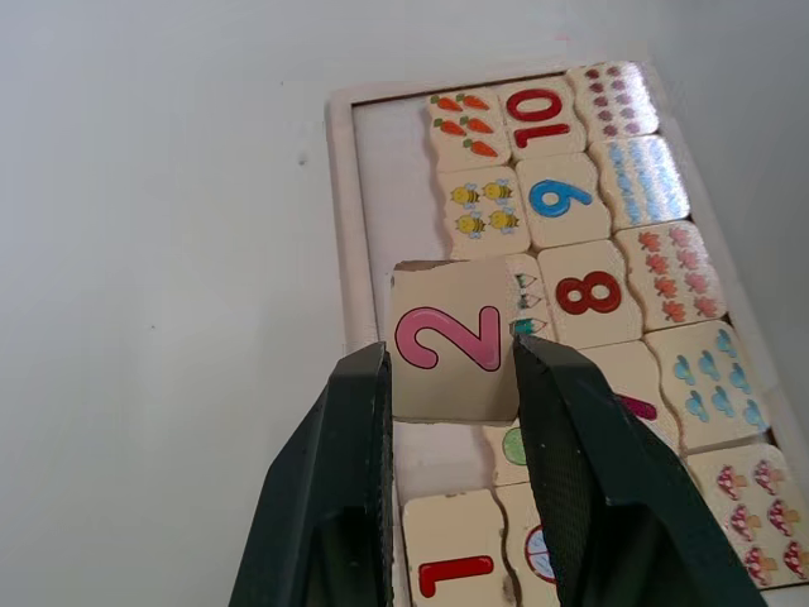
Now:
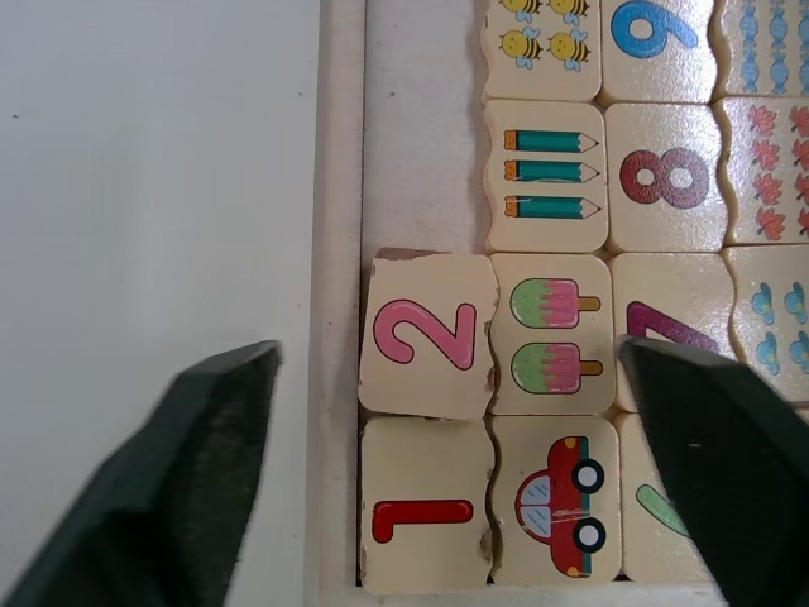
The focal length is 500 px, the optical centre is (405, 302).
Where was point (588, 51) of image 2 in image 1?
[517, 219]
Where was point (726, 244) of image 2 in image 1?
[644, 332]
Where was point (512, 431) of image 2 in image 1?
[512, 497]
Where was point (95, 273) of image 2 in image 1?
[205, 425]
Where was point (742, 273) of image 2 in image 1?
[661, 351]
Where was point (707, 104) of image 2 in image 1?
[608, 238]
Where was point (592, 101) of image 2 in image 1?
[526, 251]
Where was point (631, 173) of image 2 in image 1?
[564, 295]
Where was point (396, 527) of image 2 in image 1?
[437, 584]
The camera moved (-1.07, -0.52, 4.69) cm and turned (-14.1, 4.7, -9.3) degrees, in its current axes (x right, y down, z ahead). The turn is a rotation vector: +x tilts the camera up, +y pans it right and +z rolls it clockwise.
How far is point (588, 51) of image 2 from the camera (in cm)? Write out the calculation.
Match in image 1: (517, 219)
Lens distortion: small
Without the rotation = (517, 219) rotated by (14.1, -4.7, 9.3) degrees = (504, 105)
Disparity in x = 504 - 588 = -84 px
Pixels from centre = 504 - 405 = 99 px
Depth = (focal length * move right - pixels from centre * move ahead) / disparity = (500 * (-1.07) - 99 * 4.69) / (-84) = (-535 - 464.31) / (-84) = -999.31 / (-84) = 11.9 cm
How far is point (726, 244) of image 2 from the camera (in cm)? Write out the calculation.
Match in image 1: (644, 332)
Lens distortion: small
Without the rotation = (644, 332) rotated by (14.1, -4.7, 9.3) degrees = (599, 244)
Disparity in x = 599 - 726 = -127 px
Pixels from centre = 599 - 405 = 194 px
Depth = (focal length * move right - pixels from centre * move ahead) / disparity = (500 * (-1.07) - 194 * 4.69) / (-127) = (-535 - 909.86) / (-127) = -1444.86 / (-127) = 11.4 cm
